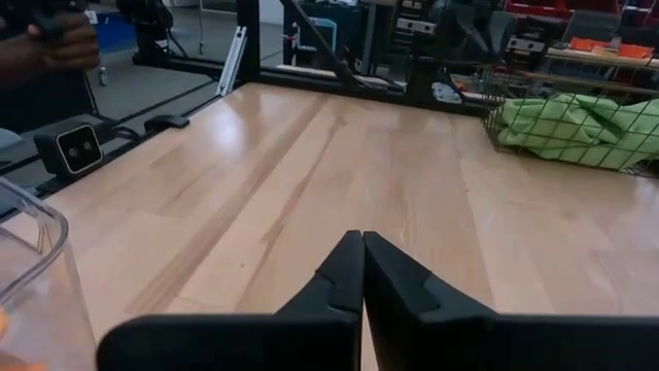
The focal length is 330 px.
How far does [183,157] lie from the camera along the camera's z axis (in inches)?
16.14

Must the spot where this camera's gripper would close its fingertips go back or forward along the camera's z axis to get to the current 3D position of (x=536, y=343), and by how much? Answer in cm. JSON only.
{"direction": "back", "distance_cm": 7.4}

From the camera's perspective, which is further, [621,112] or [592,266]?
[621,112]

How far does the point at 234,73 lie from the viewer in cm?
64.5

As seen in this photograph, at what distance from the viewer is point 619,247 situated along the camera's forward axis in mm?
333

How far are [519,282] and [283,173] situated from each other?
0.26 metres

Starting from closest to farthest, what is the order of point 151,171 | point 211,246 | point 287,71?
point 211,246 < point 151,171 < point 287,71

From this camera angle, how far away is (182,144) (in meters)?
0.44

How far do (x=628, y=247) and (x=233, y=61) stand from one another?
0.65 metres

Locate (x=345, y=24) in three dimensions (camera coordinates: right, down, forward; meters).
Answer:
(0.114, -1.148, 2.339)

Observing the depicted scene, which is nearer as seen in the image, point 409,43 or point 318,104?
point 409,43

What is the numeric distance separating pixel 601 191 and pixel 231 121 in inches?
20.80

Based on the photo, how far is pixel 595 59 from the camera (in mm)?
2324

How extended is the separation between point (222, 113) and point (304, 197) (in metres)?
0.27

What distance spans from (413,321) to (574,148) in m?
0.54

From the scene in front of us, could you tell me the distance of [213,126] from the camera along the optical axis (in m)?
0.50

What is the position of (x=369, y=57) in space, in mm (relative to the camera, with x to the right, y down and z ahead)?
(314, -1028, 2629)

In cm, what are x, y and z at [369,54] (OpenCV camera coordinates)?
(31.2, -104.6, 261.3)

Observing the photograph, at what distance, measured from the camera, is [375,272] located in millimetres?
83

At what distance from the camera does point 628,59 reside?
228.9 centimetres

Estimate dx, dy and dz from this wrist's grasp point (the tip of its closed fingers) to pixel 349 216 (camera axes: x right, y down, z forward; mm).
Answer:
(10, 11, 228)

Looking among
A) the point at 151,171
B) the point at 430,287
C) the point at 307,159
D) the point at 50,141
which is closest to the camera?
the point at 430,287

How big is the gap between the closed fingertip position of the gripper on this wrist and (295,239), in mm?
198

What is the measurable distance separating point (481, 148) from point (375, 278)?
0.49 m

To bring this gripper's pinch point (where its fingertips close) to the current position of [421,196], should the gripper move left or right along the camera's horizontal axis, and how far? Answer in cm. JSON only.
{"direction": "right", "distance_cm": 9.5}

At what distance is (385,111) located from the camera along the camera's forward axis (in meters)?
0.62

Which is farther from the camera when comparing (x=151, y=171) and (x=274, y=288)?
(x=151, y=171)
